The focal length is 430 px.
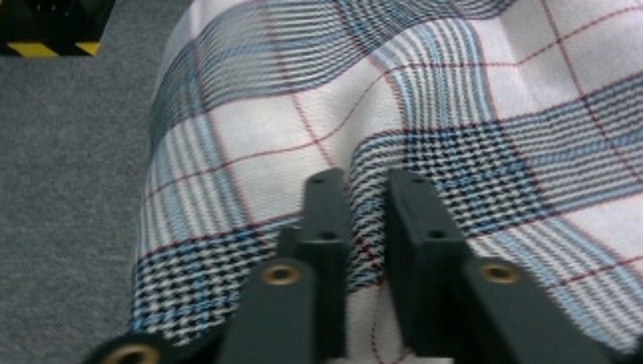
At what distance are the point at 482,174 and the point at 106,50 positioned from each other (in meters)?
1.222

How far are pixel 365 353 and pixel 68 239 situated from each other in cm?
92.1

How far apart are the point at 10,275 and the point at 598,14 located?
98.1 centimetres

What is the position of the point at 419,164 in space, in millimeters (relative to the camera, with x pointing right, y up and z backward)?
(24, 4, -106)

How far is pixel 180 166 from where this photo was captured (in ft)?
0.405

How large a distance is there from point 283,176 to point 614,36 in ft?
0.370

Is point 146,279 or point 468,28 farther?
point 468,28

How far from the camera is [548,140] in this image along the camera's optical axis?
12.9 cm

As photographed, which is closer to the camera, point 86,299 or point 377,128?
point 377,128

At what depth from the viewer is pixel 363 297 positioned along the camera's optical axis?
0.089 metres

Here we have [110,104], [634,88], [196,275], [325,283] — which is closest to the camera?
[325,283]

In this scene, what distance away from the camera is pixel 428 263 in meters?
0.074

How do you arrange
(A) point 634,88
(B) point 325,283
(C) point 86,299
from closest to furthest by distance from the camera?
(B) point 325,283 → (A) point 634,88 → (C) point 86,299

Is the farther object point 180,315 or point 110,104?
point 110,104

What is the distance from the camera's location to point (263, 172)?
122 millimetres

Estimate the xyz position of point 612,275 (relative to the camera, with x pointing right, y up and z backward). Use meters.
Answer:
(0.071, -0.023, -0.104)

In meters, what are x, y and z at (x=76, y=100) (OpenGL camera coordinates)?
(-0.585, 0.195, -1.036)

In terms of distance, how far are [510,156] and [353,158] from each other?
0.052m

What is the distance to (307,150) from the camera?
12.7cm

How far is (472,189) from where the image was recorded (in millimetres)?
118

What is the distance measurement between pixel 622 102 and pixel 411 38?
2.70 inches

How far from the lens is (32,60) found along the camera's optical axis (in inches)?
43.55

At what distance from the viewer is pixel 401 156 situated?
0.105 m
